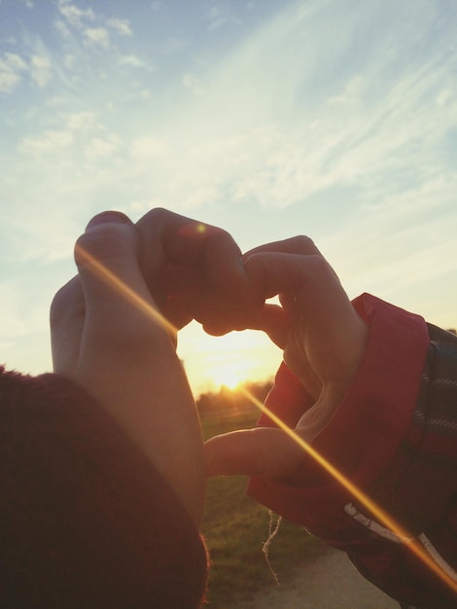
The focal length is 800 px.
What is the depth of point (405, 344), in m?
0.457
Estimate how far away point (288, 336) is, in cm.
52.0
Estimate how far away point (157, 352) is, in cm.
37.6
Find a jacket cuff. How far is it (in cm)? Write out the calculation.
Position in the image: (353, 422)
Edges: (297, 521), (413, 315)
Size in pixels = √((413 - 297)² + (521 - 315)²) = 236 px
Real size ≈ 13.0 cm
Distance from the camera = focal length · real size / size in pixels = 800 · 13.0 / 236 = 44.1 cm
